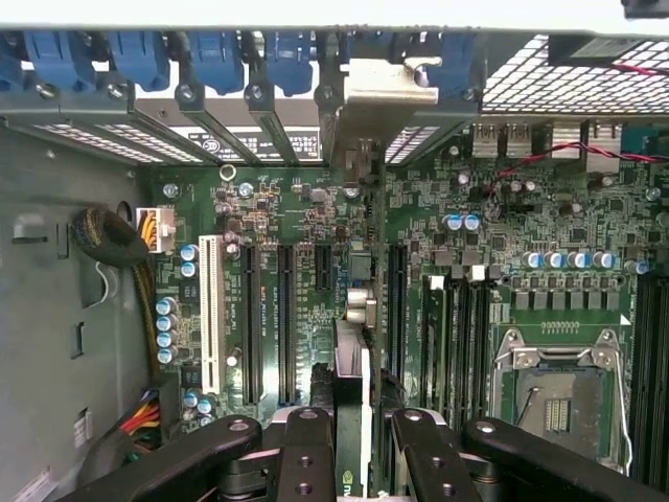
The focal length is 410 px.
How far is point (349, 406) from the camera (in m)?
0.125
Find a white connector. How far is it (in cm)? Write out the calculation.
Pixel: (159, 232)
Endpoints: (156, 207), (156, 252)
Span in pixels = 252 − 207 = 45 px
Real span ≈ 2.3 cm
Depth = focal length × real span ÷ span in pixels = 410 × 2.3 ÷ 45 = 21.0 cm
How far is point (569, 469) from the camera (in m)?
0.083
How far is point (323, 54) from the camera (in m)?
0.115
